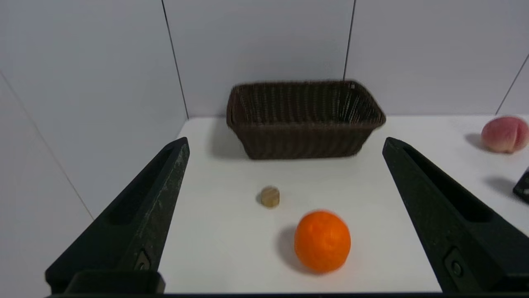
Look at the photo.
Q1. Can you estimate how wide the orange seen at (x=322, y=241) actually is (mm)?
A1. Probably around 70 millimetres.

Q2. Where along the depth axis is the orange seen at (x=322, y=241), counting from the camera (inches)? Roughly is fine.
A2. Depth: 13 inches.

